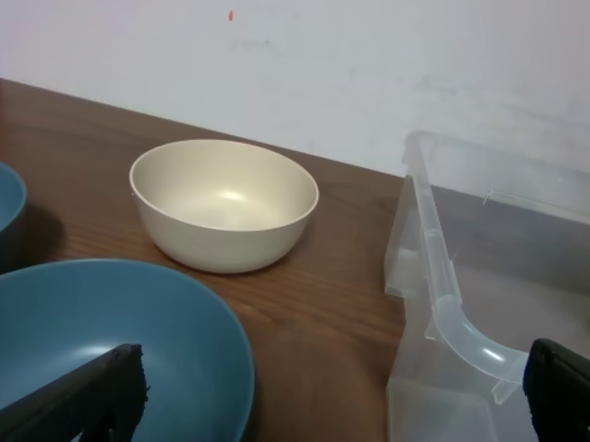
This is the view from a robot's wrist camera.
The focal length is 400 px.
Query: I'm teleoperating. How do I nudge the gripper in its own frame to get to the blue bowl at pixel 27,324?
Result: left: 182 mm; down: 90 mm; forward: 117 mm
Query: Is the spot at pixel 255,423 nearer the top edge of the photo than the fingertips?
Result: nope
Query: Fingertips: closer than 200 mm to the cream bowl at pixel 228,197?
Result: nope
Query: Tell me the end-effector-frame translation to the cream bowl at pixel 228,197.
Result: left: 109 mm; down: 96 mm; forward: 335 mm
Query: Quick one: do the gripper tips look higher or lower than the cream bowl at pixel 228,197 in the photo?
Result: lower
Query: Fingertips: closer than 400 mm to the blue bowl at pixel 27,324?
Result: yep
